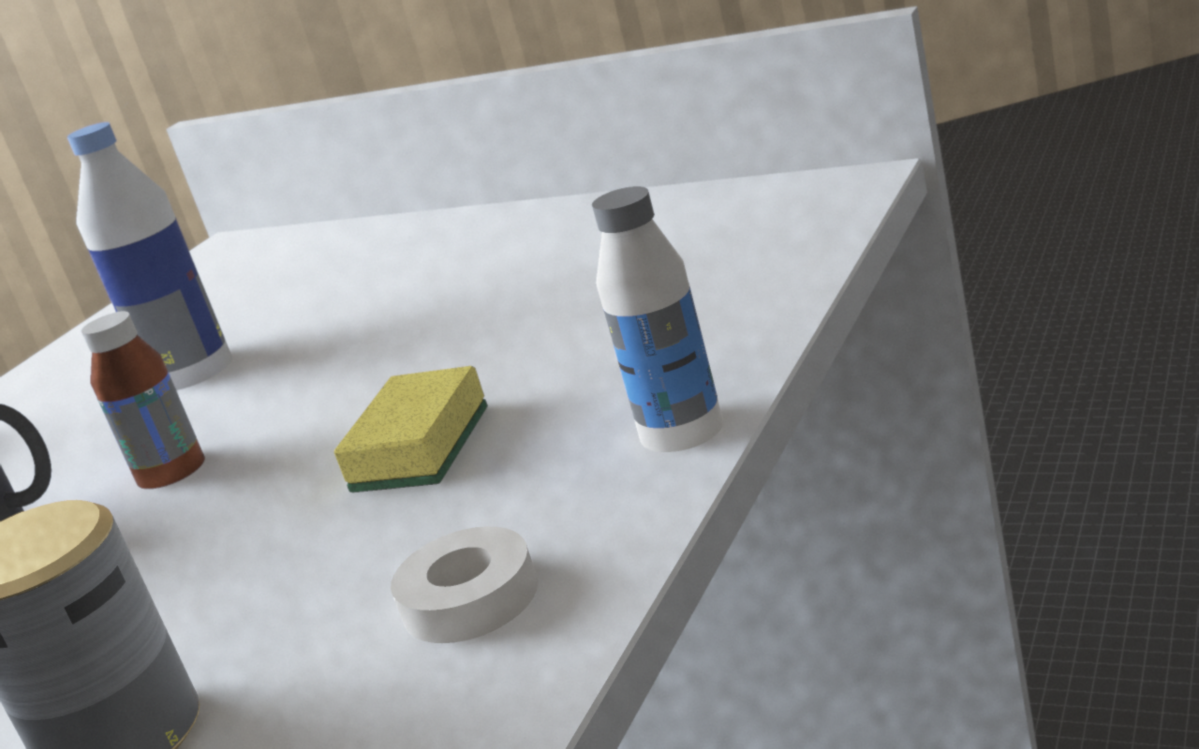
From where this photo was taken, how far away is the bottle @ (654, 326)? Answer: about 28.5 in
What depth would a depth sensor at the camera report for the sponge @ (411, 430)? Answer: about 31.3 in
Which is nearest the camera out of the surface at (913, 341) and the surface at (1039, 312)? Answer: the surface at (913, 341)
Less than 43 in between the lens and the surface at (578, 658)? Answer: yes
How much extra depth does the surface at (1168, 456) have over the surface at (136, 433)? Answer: about 43.7 in
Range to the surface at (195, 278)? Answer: about 40.3 in
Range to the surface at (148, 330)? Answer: about 39.8 in
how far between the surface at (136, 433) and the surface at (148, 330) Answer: about 6.4 in
